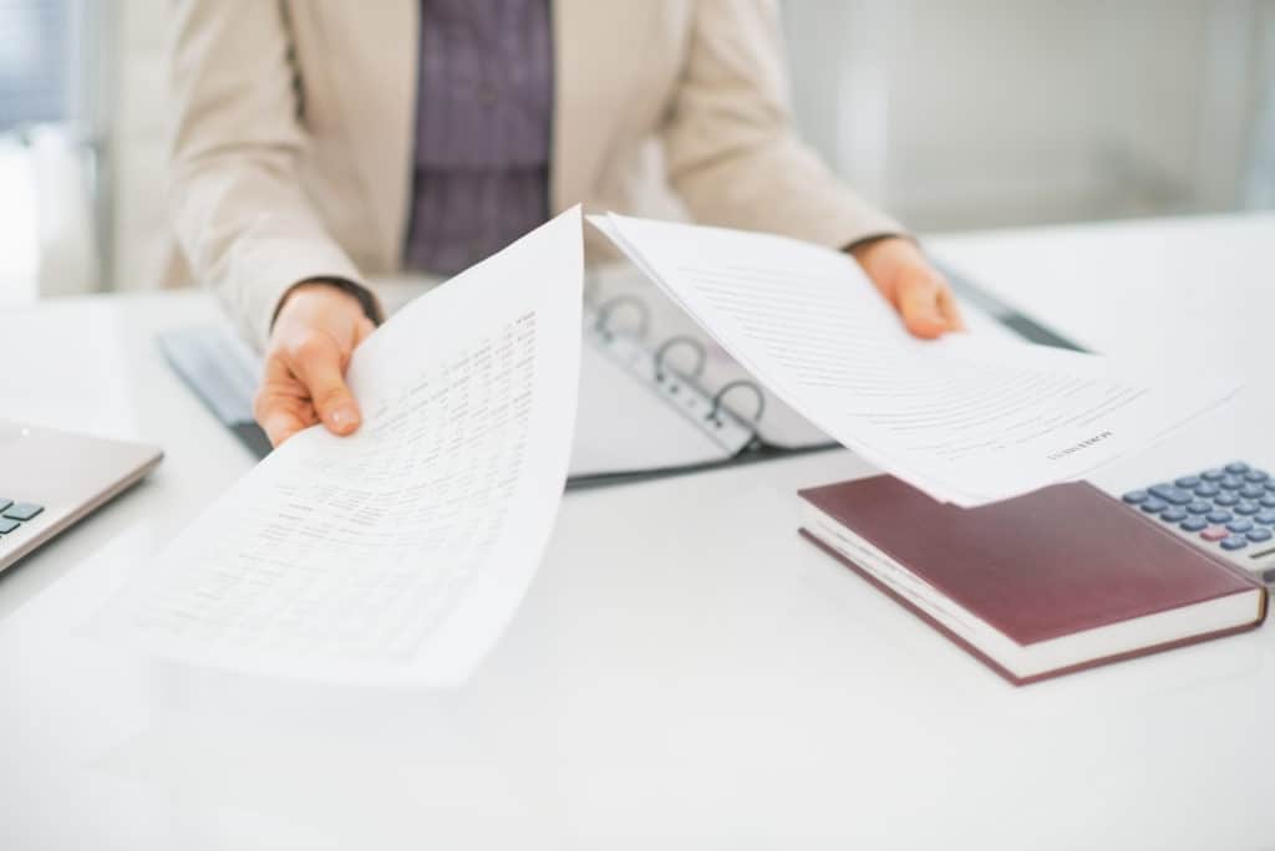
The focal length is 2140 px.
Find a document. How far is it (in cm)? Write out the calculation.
Pixel: (907, 377)
Opposite edges: (590, 219), (1136, 448)
Apparent size = √((1136 − 590)² + (448 − 219)²) = 592 px
True size ≈ 29.9 cm
Depth = focal length × true size ÷ apparent size = 2140 × 29.9 ÷ 592 = 108.1 cm
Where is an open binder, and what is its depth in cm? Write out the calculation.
Pixel: (616, 402)
Opposite edges: (169, 363), (1062, 344)
Apparent size = √((1062 − 169)² + (363 − 344)²) = 893 px
True size ≈ 52.9 cm
Depth = focal length × true size ÷ apparent size = 2140 × 52.9 ÷ 893 = 126.8 cm
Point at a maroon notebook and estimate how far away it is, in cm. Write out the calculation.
Pixel: (1036, 575)
Opposite edges: (802, 529), (1265, 617)
Apparent size = √((1265 − 802)² + (617 − 529)²) = 471 px
True size ≈ 22.5 cm
Depth = focal length × true size ÷ apparent size = 2140 × 22.5 ÷ 471 = 102.2 cm
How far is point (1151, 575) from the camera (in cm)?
101.4
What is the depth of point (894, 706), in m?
0.975
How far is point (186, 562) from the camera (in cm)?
99.3
